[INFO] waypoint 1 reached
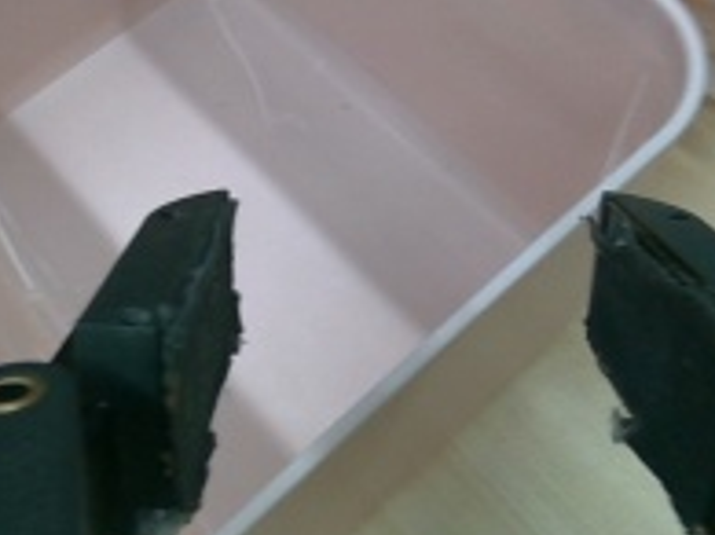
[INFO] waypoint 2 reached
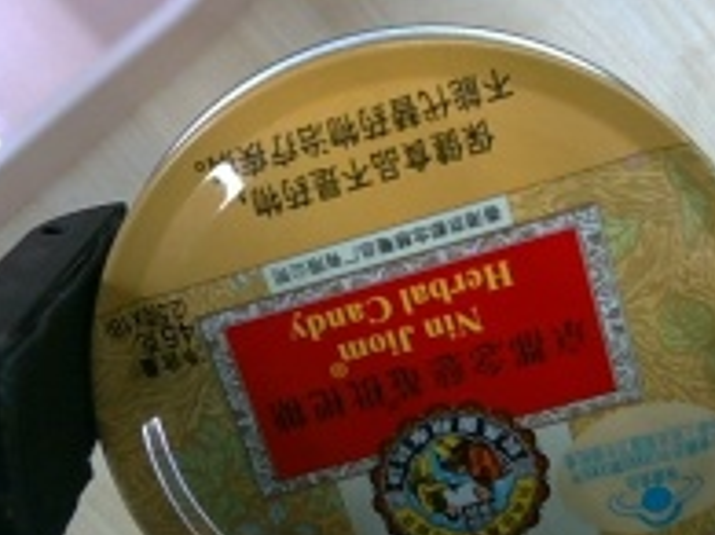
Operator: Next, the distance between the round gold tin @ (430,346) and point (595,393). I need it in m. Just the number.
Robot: 0.015
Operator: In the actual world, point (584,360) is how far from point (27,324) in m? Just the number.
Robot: 0.048
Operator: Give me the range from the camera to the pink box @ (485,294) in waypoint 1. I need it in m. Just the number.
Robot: 0.131
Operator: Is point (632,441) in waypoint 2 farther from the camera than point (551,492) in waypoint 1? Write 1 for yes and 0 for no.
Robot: 0
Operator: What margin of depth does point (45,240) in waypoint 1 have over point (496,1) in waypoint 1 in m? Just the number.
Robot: 0.096
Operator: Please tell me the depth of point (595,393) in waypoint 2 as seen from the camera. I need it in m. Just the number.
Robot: 0.071
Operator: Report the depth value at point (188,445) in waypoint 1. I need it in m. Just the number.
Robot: 0.080
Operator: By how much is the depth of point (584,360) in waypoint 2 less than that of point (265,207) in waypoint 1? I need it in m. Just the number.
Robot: 0.213
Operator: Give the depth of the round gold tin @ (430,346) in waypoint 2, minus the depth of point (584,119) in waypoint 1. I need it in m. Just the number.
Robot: -0.126
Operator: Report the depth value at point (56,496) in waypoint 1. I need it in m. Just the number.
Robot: 0.059
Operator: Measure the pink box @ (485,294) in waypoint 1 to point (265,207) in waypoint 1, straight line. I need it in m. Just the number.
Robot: 0.164
